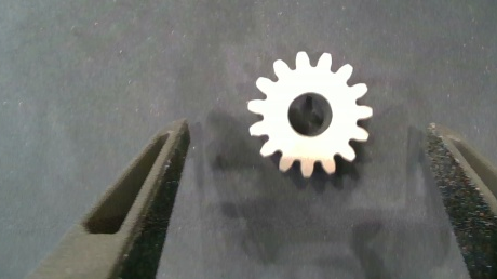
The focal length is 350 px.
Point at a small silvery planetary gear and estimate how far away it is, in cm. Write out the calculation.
Position in the image: (310, 82)
Edge pixels: (305, 51), (314, 164)
Size in the image = √((314 - 305)² + (164 - 51)²) = 113 px
Real size ≈ 3.9 cm
Distance from the camera = focal length · real size / size in the image = 350 · 3.9 / 113 = 12.1 cm
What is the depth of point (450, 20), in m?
0.14
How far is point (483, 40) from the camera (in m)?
0.14
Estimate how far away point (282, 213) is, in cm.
14.9
